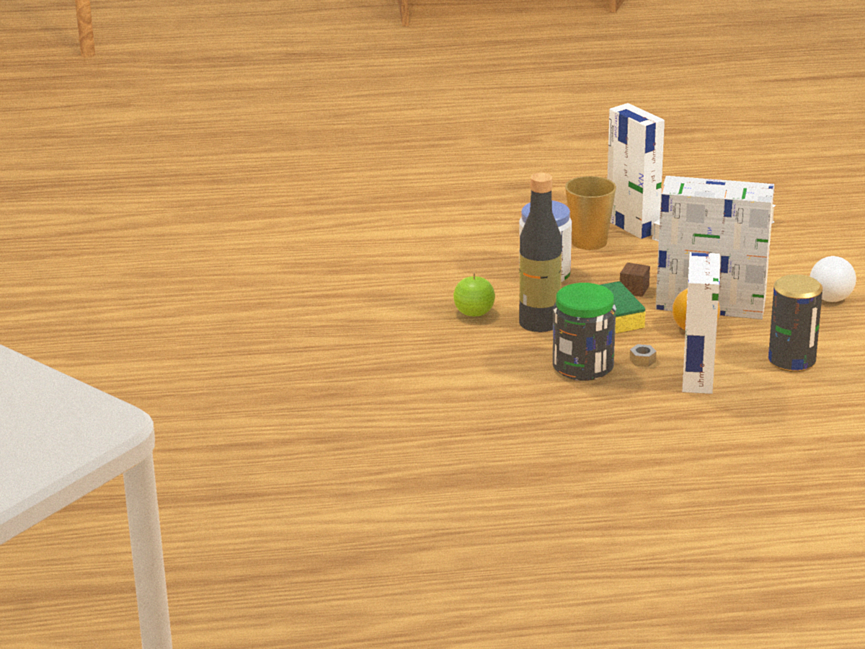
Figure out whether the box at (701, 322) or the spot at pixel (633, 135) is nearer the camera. The box at (701, 322).
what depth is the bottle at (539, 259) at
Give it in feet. 8.9 feet.
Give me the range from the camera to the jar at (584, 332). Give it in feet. 8.6 feet.
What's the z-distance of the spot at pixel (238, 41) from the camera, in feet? 12.6 feet.
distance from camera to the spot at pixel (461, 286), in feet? 9.2 feet.
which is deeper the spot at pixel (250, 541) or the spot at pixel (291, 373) The spot at pixel (291, 373).
